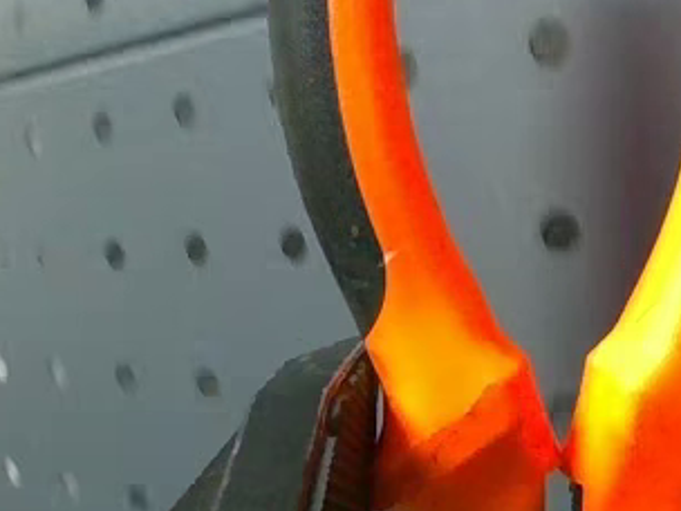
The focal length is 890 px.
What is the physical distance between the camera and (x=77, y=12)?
0.180 metres

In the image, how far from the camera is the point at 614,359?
81 millimetres

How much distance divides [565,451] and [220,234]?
0.282 feet

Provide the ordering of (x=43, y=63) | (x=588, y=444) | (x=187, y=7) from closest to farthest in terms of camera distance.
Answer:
1. (x=588, y=444)
2. (x=187, y=7)
3. (x=43, y=63)

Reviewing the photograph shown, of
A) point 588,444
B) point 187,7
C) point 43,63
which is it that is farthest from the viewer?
point 43,63

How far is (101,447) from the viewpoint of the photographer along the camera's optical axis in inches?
7.36

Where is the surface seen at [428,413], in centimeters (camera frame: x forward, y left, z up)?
(8.3, -0.8, -1.5)

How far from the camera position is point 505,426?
3.25 inches

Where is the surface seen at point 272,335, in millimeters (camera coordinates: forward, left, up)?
(150, 11, -13)

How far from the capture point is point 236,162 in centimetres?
15.4

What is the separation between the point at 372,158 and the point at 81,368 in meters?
0.124

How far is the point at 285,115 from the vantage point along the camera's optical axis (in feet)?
0.285

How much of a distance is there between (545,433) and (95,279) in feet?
0.394

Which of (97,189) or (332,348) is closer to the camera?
(332,348)

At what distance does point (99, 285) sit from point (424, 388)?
11.3 centimetres

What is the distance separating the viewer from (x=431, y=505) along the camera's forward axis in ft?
0.279

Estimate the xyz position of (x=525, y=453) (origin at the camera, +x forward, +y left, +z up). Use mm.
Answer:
(83, -18, -19)

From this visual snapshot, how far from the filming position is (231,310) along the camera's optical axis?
0.515 ft

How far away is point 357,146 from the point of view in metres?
0.083

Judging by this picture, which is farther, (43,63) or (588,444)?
(43,63)

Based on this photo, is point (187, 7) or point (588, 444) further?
point (187, 7)
